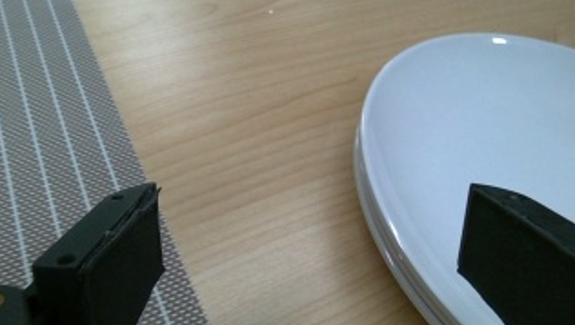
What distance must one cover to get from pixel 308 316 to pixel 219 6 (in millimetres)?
206

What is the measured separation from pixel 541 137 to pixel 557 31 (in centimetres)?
15.4

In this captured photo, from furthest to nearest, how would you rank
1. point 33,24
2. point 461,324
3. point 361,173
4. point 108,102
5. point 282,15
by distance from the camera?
point 282,15, point 33,24, point 108,102, point 361,173, point 461,324

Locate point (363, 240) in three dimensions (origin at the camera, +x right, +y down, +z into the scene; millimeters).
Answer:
(32, 33, 167)

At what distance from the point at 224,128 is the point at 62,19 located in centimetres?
12.4

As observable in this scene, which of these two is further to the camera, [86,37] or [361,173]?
[86,37]

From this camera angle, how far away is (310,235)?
0.17 m

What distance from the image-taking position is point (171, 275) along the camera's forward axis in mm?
143

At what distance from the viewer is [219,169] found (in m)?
0.18

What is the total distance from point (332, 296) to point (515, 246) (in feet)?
0.27

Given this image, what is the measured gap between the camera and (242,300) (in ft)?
0.47

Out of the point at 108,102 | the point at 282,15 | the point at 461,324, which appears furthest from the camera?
the point at 282,15

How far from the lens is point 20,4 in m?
0.23

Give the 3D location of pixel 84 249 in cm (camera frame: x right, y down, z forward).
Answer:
(-3.5, 1.5, 6.6)

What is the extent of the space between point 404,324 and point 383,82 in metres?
0.11

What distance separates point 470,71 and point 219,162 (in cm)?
14.6

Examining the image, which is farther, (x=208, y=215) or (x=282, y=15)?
(x=282, y=15)

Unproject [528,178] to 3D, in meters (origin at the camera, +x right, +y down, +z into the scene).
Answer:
(0.118, 0.008, 0.195)

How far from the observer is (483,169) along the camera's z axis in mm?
191

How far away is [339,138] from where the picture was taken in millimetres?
203

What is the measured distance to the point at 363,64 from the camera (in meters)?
0.25

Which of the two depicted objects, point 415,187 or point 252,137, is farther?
point 252,137

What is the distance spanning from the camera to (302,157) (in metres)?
0.19
